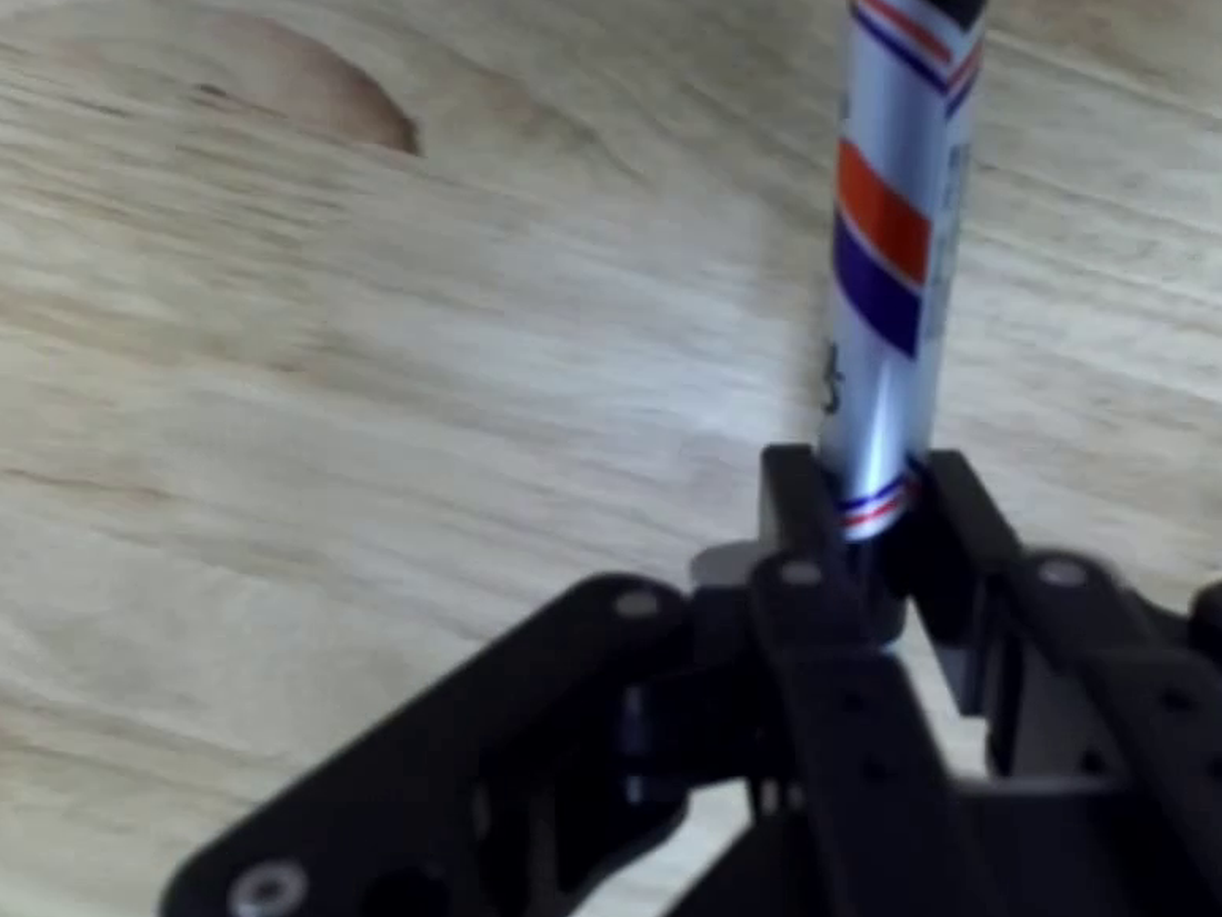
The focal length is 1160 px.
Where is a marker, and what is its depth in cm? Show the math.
Position in the image: (890, 62)
Edges: (837, 190), (961, 203)
Size in the image = √((961 - 837)² + (203 - 190)²) = 125 px
Real size ≈ 1.5 cm
Depth = focal length · real size / size in the image = 1160 · 1.5 / 125 = 13.9 cm
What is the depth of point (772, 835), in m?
0.092
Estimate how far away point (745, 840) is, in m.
0.092
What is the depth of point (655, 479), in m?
0.234
